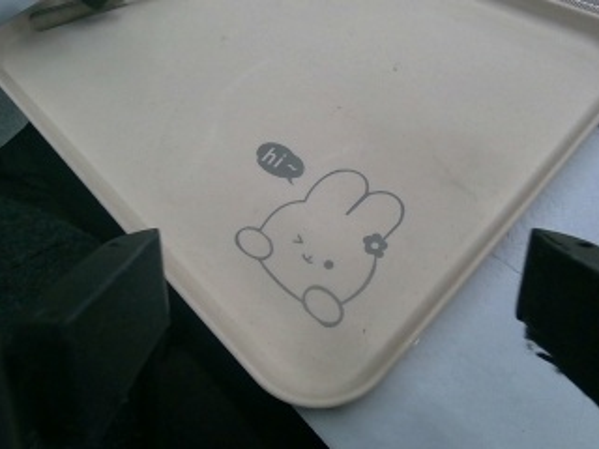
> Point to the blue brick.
I can't find the blue brick in this picture.
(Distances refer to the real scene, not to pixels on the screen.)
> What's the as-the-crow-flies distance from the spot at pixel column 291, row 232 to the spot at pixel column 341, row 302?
0.043 meters.
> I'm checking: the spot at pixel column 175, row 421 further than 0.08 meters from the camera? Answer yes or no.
Yes.
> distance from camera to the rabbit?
0.196 meters.
